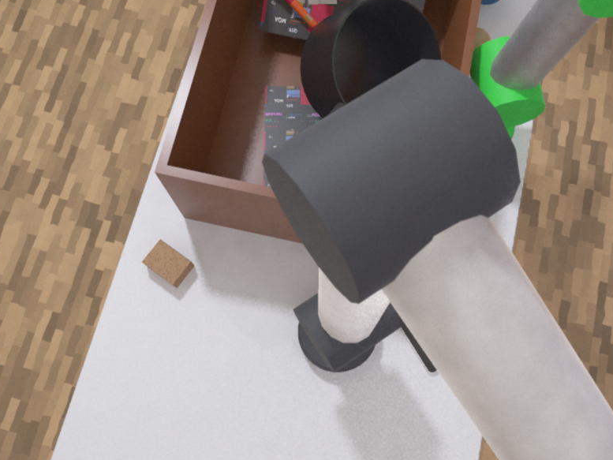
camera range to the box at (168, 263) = 94.9 cm.
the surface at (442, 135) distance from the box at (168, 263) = 73.0 cm.
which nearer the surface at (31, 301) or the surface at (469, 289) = The surface at (469, 289).
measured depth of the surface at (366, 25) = 99.3 cm.
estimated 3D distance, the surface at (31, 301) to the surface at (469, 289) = 170.0 cm.
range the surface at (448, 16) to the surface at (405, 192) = 94.8 cm.
